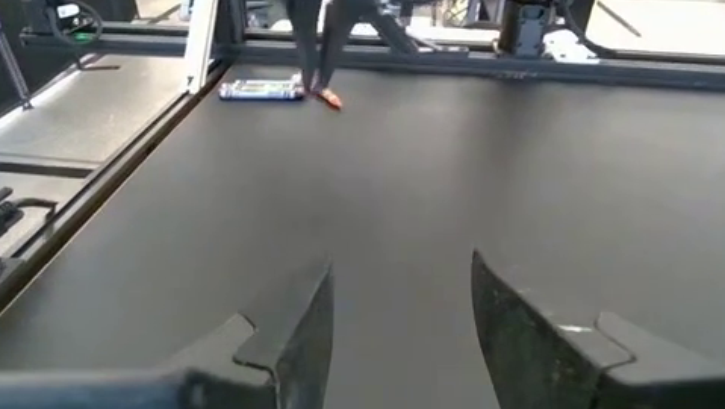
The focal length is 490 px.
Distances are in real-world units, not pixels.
line length point (312, 317) to point (58, 124): 258 centimeters
point (58, 124) z distance from camera: 223 centimeters
spatial distance point (354, 184) to point (536, 253): 14 centimeters
depth to point (312, 317): 8 centimeters
distance from camera to point (192, 218): 35 centimeters
distance from camera to point (404, 296): 29 centimeters
Distance (point (404, 296), point (192, 218)): 16 centimeters
closer to viewer point (536, 253) vs point (354, 184): Point (536, 253)
